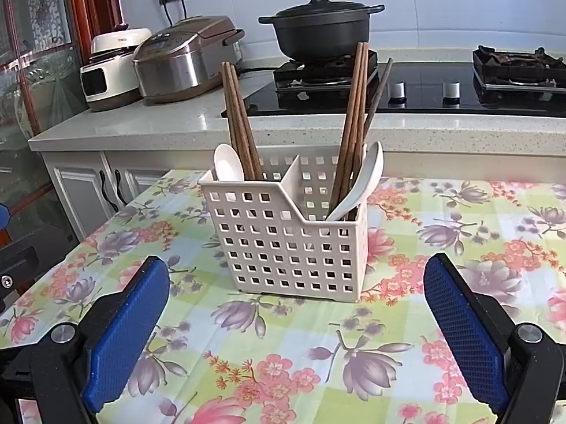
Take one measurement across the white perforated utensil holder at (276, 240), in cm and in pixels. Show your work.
Actual size ≈ 16.0 cm
Opposite edges: (283, 147), (283, 295)
Size in the image = 295 - 147 = 148 px
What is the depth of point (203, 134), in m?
0.661
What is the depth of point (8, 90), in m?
1.008
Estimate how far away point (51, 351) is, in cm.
6.1
